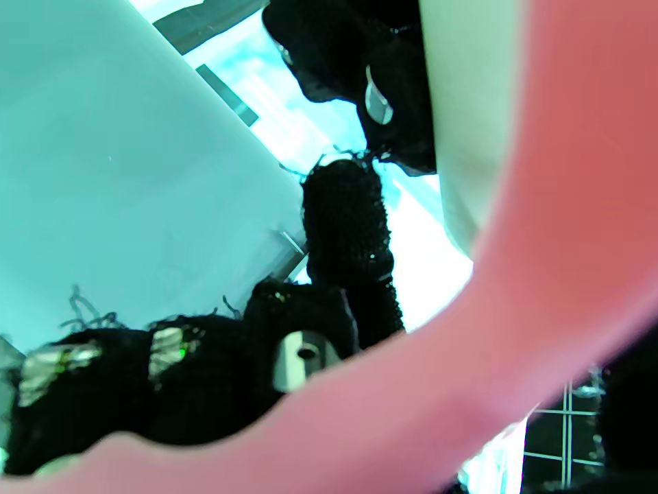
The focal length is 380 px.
> What distance separates pixel [87, 321] from the camera? Roughly is fine. Write numbers in words.
sixteen centimetres
> Where along the depth axis is pixel [253, 38], counting from the camera? Roughly is fine. Write numbers in words.
seventy-one centimetres
> Which is nearer to us in this shot, pixel [241, 39] or pixel [186, 82]?
pixel [186, 82]
> I need the actual distance from pixel [245, 164] to pixel [186, 82], not the on-screen one. Roughly is fine. Write numbers in words.
five centimetres
> What is the distance between the camera and pixel [245, 164]? Roughly is fine. Write numbers in words.
twenty-one centimetres
> Of pixel [28, 29] and pixel [263, 94], which sits deeper in the scene?
pixel [263, 94]
